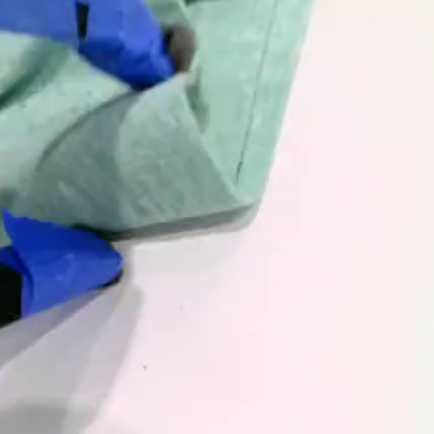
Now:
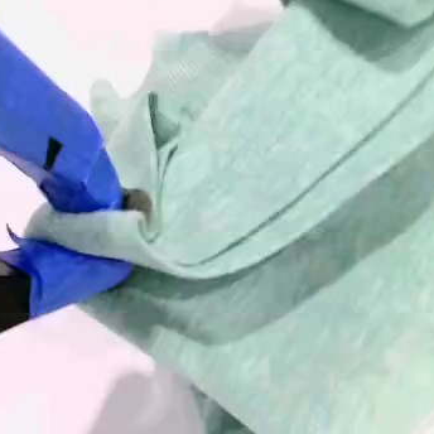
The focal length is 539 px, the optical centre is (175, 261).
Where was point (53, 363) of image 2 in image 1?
out of view
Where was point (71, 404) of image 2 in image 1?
out of view
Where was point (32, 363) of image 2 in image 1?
out of view
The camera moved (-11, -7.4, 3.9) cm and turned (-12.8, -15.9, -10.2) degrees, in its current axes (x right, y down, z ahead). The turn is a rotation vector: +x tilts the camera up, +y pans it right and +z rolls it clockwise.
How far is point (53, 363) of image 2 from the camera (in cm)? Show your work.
Same point in image 1: out of view, so can't triangulate
Depth ≈ 26.0 cm
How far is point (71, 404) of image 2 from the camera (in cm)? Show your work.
Same point in image 1: out of view, so can't triangulate
Depth ≈ 25.0 cm
